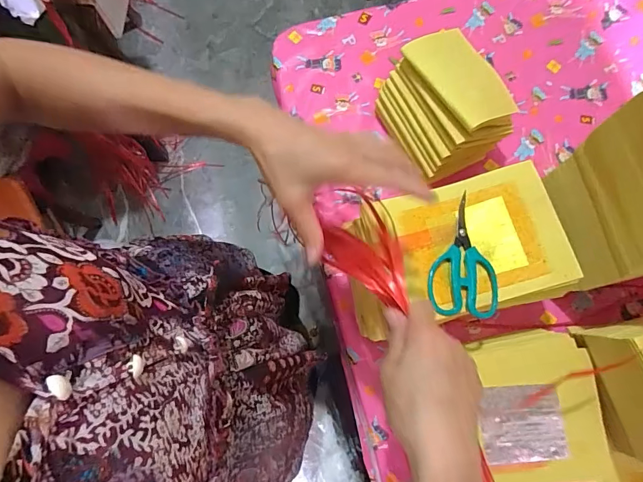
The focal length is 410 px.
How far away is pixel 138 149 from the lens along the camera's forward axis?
1.355 meters

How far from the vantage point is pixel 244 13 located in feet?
5.111

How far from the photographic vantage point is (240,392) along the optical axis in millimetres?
406

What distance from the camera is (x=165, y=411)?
242mm

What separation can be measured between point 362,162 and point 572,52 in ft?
1.900

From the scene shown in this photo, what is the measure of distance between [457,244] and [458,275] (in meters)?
0.038

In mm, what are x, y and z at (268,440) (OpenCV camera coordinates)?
(-57, 212, 432)

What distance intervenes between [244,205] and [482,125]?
99.4 centimetres

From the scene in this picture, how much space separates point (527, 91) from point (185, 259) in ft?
1.970

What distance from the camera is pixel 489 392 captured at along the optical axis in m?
0.529

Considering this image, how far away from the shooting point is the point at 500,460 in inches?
20.21

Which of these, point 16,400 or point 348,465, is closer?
point 16,400

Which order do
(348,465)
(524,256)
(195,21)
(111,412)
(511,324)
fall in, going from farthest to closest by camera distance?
(195,21)
(348,465)
(511,324)
(524,256)
(111,412)

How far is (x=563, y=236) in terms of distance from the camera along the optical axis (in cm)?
48.8

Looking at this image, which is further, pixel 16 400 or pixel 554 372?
pixel 554 372

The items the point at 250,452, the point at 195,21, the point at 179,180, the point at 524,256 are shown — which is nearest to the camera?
the point at 250,452

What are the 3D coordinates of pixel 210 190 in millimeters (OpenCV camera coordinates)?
(-389, -178, 1426)

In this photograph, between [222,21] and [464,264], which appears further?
[222,21]

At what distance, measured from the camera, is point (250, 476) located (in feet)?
1.338

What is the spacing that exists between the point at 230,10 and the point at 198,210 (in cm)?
81.1

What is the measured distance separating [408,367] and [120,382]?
18.5cm

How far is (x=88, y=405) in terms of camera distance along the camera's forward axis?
7.95 inches

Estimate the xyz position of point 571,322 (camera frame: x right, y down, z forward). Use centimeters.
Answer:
(36.9, 12.0, 60.1)
